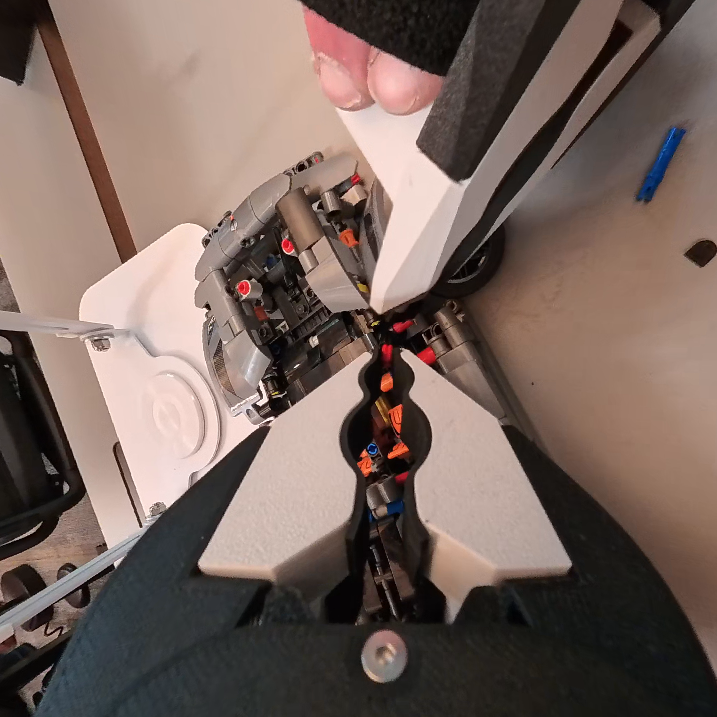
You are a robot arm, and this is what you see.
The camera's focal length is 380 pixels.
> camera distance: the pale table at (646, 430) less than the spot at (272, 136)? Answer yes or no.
yes
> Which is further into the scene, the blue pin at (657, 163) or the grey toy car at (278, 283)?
the grey toy car
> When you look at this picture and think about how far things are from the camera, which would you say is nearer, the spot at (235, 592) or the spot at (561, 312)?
the spot at (235, 592)
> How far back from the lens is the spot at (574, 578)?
around 5.6cm
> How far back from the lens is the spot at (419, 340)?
around 16.5cm
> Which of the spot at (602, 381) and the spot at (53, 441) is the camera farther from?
the spot at (53, 441)
